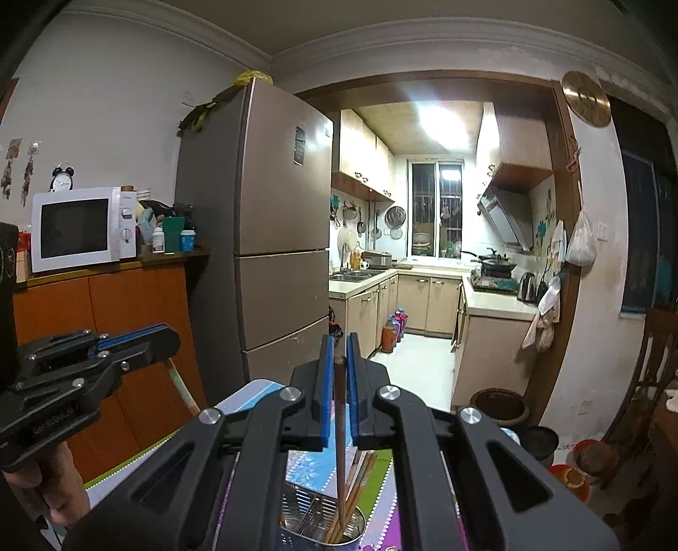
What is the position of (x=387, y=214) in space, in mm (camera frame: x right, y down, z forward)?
(644, -884, 3386)

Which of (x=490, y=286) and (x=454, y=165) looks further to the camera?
(x=454, y=165)

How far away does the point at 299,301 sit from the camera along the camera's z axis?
1134 millimetres

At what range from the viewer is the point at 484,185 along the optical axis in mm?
1963

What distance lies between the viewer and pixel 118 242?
582 millimetres

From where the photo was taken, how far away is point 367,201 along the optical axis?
3357mm

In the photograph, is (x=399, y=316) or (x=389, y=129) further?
(x=399, y=316)

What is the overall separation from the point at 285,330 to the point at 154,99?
4.445 feet

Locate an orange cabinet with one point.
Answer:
(106, 322)

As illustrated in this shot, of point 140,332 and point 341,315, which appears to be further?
point 341,315

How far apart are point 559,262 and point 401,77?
129.3 cm

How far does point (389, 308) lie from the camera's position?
2.77 meters

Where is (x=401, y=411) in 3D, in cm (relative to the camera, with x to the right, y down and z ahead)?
(1.8, 3.9, 6.8)

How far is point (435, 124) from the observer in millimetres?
2108

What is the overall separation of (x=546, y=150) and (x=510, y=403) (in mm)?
1551

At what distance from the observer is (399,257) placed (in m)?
3.42

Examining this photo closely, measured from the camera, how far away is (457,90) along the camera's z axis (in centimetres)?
108.0

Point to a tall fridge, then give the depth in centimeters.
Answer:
(275, 237), 96.5 centimeters

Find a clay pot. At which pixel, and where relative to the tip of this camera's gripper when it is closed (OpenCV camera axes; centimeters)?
[500,406], offset (99.6, 74.9, 112.4)

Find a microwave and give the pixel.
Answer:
[80, 229]

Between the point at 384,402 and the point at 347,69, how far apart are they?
174.5 cm
